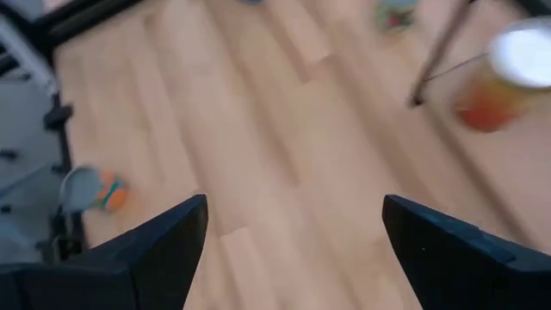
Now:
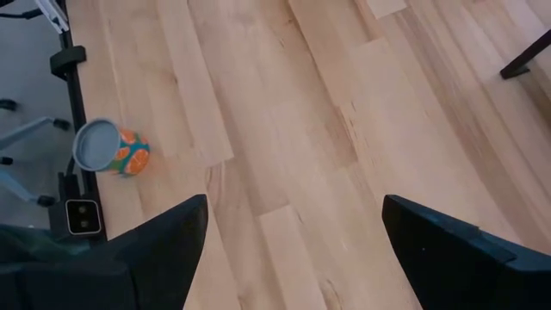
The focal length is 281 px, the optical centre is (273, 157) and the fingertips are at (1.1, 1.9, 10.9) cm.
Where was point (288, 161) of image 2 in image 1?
[244, 188]
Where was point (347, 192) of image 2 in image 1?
[294, 212]
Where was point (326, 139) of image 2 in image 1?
[275, 167]
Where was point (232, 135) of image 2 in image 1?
[197, 169]
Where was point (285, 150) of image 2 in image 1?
[241, 179]
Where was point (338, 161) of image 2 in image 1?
[286, 186]
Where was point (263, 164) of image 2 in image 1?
[223, 192]
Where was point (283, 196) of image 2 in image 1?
[241, 220]
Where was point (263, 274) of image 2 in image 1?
[226, 290]
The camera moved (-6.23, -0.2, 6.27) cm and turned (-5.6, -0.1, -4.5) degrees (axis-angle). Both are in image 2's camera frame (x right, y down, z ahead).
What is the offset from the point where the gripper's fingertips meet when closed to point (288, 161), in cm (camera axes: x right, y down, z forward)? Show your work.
In image 1: (244, 188)
Lens distortion: small
Corrected for the turn = (244, 188) rotated by (5.6, 0.1, 4.5) degrees = (243, 158)
Parallax in x = 243 - 288 = -45 px
Pixels from centre = 243 - 273 = -30 px
Depth = (focal length * move right - pixels from centre * move ahead) / parallax = (281 * (-6.23) - (-30) * 6.27) / (-45) = (-1750.63 - (-188.1)) / (-45) = -1562.53 / (-45) = 34.7 cm
Right of the camera = (x - centre x) * depth / focal length = (288 - 273) * 34.7 / 281 = 1.9 cm
Down from the camera = (y - centre y) * depth / focal length = (161 - 157) * 34.7 / 281 = 0.5 cm
From the fingertips = (right, down, depth) - fingertips = (1.9, 0.5, 34.7) - (1.1, 1.9, 10.9) = (0.8, -1.4, 23.8) cm
Between the fingers? no
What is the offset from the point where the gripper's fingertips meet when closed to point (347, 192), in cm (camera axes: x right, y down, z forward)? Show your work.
In image 1: (294, 212)
Lens distortion: small
Corrected for the turn = (294, 212) rotated by (5.6, 0.1, 4.5) degrees = (291, 185)
Parallax in x = 291 - 347 = -56 px
Pixels from centre = 291 - 273 = 18 px
Depth = (focal length * move right - pixels from centre * move ahead) / parallax = (281 * (-6.23) - 18 * 6.27) / (-56) = (-1750.63 - 112.86) / (-56) = -1863.49 / (-56) = 33.3 cm
Right of the camera = (x - centre x) * depth / focal length = (347 - 273) * 33.3 / 281 = 8.8 cm
Down from the camera = (y - centre y) * depth / focal length = (192 - 157) * 33.3 / 281 = 4.1 cm
From the fingertips = (right, down, depth) - fingertips = (8.8, 4.1, 33.3) - (1.1, 1.9, 10.9) = (7.7, 2.2, 22.4) cm
Between the fingers? no
